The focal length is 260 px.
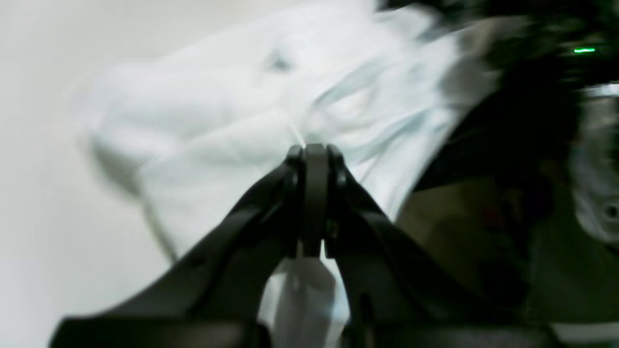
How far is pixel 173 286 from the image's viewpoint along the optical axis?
0.05 metres

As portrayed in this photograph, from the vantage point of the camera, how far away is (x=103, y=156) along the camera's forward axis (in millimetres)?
168

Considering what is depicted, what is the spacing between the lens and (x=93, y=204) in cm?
16.2

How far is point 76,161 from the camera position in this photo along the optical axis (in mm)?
162
